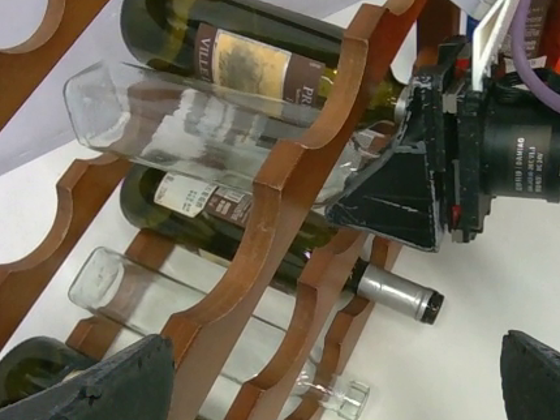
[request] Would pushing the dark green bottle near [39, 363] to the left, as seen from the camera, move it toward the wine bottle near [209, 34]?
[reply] no
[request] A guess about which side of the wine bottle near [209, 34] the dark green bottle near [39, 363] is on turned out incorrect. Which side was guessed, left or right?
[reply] right
